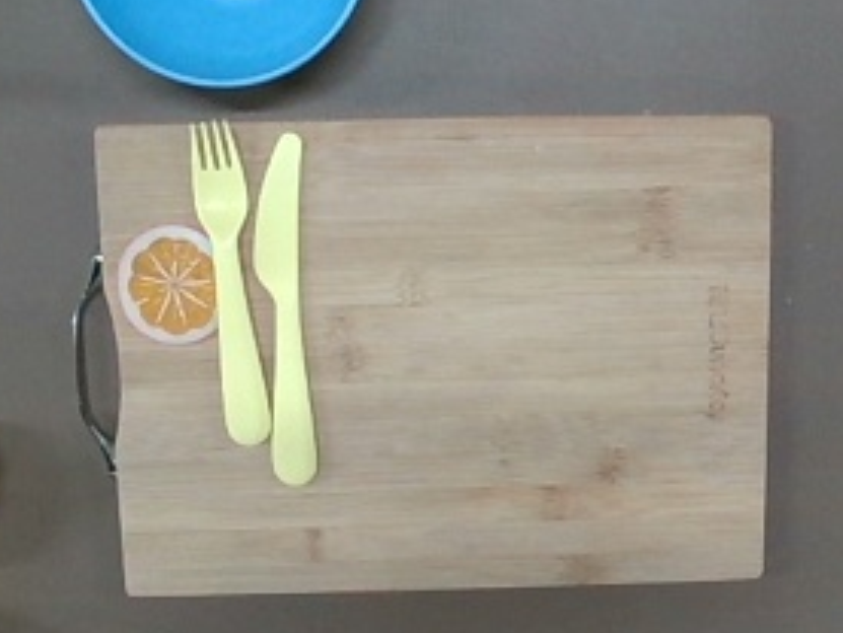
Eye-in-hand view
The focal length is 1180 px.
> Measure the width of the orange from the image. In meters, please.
0.046 meters
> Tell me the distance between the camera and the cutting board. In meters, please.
0.582 meters
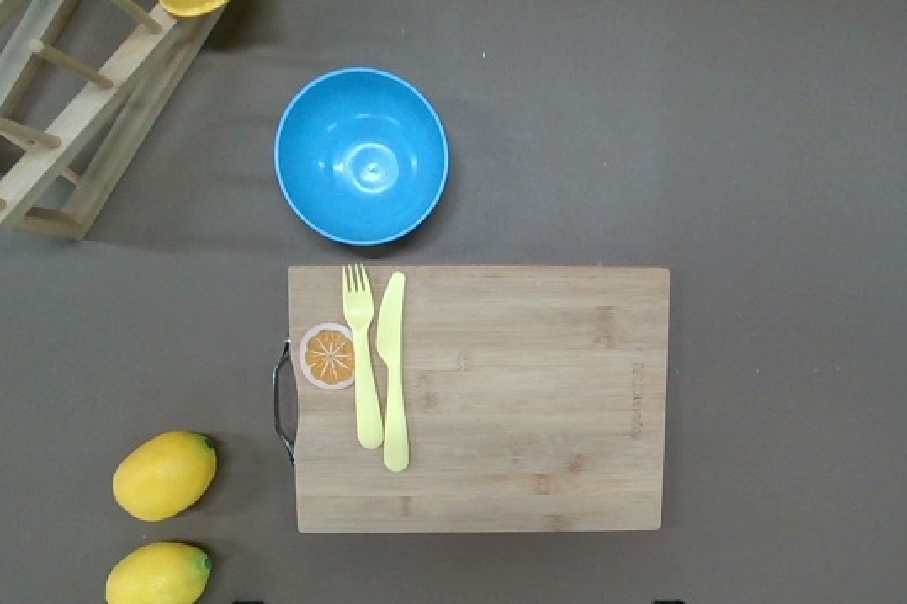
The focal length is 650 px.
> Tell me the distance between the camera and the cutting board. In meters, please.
0.570 meters
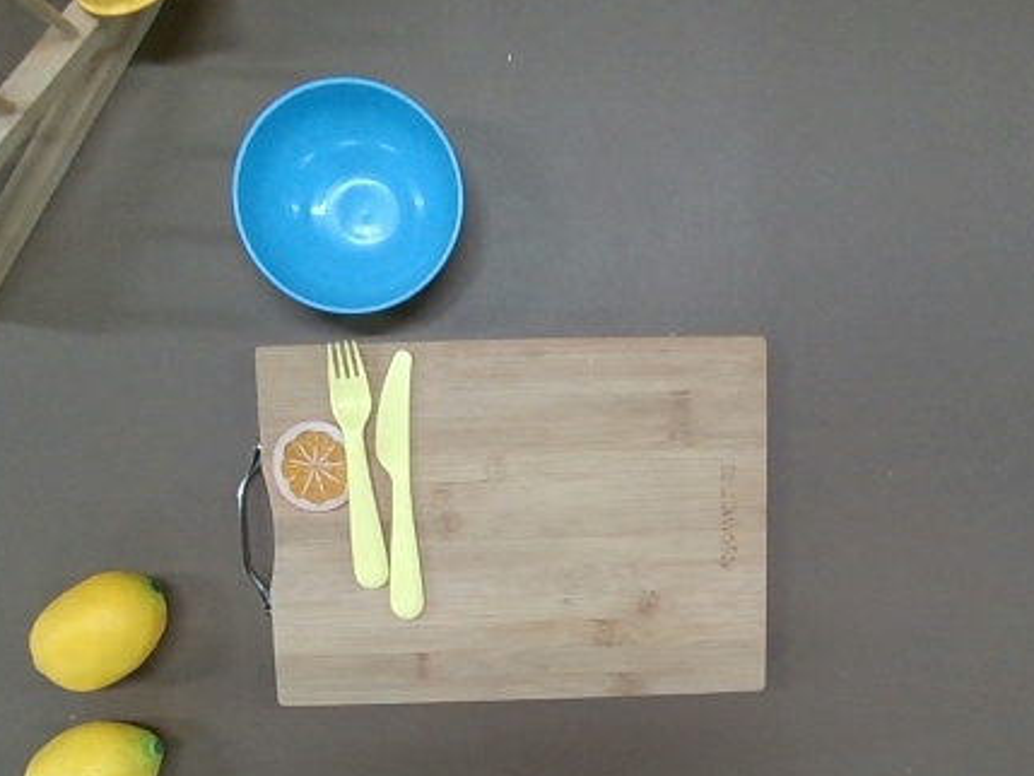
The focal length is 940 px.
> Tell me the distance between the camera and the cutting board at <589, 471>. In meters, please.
0.608 meters
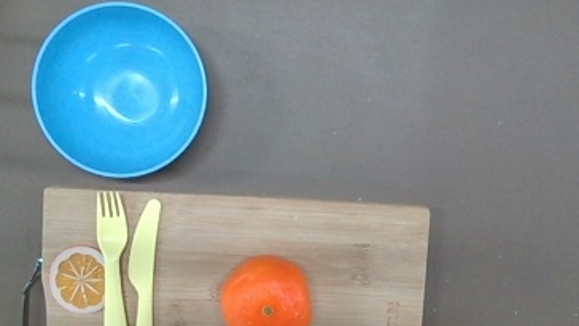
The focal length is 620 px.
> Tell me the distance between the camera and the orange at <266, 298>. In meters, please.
0.471 meters
